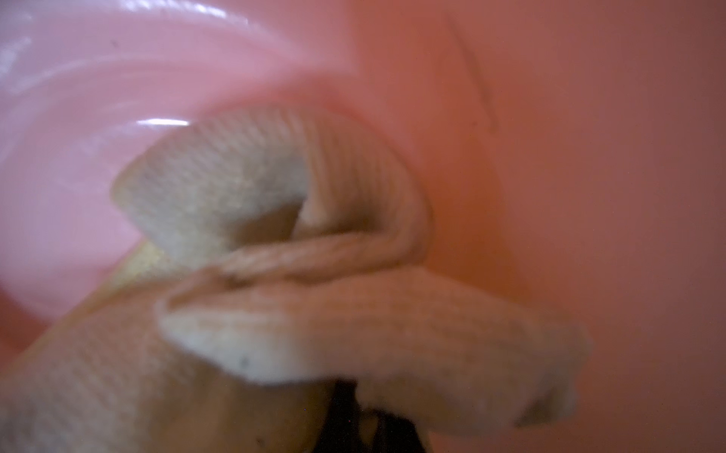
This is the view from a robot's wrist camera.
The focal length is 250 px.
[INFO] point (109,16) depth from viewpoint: 7cm
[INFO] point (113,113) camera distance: 8cm
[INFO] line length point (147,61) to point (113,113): 2cm
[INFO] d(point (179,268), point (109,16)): 7cm
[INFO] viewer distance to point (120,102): 8cm
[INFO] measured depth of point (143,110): 8cm
